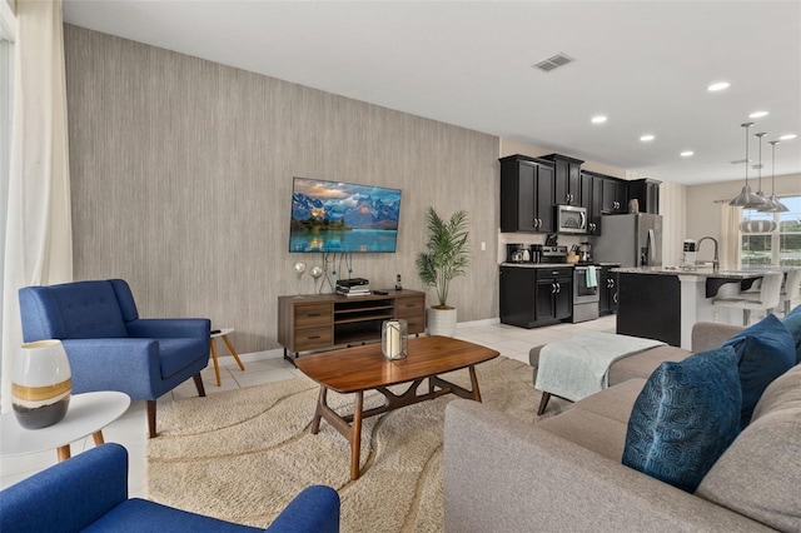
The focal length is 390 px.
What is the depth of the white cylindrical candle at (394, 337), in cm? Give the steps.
Edge pixels: (392, 320), (394, 359)
True size ~ 22.7 cm
Size in the image = sqrt((394 - 392)**2 + (359 - 320)**2) = 39 px
Depth = focal length * true size / size in the image = 390 * 22.7 / 39 = 227.0 cm
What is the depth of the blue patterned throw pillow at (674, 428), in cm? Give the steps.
Edge pixels: (693, 354), (693, 492)
True size ~ 29.7 cm
Size in the image = 492 - 354 = 138 px
Depth = focal length * true size / size in the image = 390 * 29.7 / 138 = 83.9 cm
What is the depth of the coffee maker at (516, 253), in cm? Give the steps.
Edge pixels: (506, 253), (530, 253)
True size ~ 35.4 cm
Size in the image = 530 - 506 = 24 px
Depth = focal length * true size / size in the image = 390 * 35.4 / 24 = 575.2 cm
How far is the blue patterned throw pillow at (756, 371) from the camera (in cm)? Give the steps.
Edge pixels: (771, 314), (742, 428)
True size ~ 34.6 cm
Size in the image = sqrt((771 - 742)**2 + (428 - 314)**2) = 118 px
Depth = focal length * true size / size in the image = 390 * 34.6 / 118 = 114.4 cm
